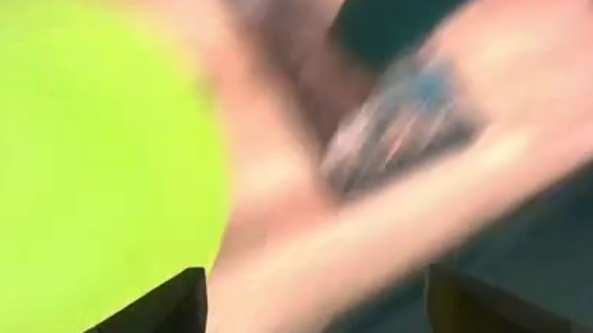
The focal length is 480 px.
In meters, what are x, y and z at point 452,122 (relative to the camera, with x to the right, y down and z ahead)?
(0.121, -0.034, 0.383)

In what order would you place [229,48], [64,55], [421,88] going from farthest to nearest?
1. [421,88]
2. [229,48]
3. [64,55]

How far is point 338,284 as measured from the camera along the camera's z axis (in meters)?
0.298

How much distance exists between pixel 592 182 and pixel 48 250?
436 millimetres

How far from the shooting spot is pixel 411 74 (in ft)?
1.259

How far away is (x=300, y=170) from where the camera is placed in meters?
0.316

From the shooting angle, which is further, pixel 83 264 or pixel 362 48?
pixel 362 48

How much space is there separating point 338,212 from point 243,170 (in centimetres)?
6.9

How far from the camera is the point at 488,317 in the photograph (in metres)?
0.080

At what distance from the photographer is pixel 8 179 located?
0.239 m

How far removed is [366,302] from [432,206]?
0.307 feet

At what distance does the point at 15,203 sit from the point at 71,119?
0.185 ft

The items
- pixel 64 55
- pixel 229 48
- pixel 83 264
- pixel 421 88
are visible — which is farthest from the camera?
pixel 421 88

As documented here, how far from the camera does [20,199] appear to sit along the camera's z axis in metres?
0.238

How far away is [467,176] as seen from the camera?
377mm

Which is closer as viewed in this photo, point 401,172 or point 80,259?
point 80,259

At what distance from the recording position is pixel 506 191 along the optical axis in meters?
0.388

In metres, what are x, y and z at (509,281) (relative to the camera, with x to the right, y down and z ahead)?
(0.155, 0.085, 0.352)

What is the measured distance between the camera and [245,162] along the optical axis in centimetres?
30.2

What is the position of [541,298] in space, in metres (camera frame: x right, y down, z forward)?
(0.183, 0.099, 0.359)

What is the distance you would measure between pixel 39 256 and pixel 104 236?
0.033m

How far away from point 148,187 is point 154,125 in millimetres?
38

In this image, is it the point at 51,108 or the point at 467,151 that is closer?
the point at 51,108
